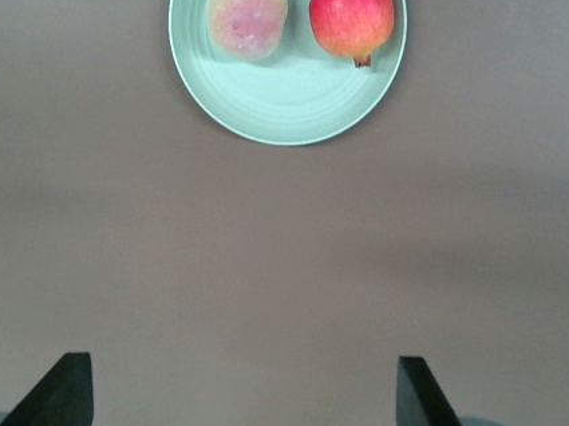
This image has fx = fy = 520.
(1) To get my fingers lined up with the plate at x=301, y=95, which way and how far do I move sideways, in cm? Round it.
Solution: Estimate: 3 cm right.
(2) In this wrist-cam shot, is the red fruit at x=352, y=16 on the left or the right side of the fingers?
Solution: From what I can see, right.
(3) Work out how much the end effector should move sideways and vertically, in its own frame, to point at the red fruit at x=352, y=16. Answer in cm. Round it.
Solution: It's 7 cm right and 16 cm up in the gripper's frame.
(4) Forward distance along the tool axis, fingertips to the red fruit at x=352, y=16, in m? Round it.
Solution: 0.29 m ahead.
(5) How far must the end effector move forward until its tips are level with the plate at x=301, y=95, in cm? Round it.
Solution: Looks like 37 cm.
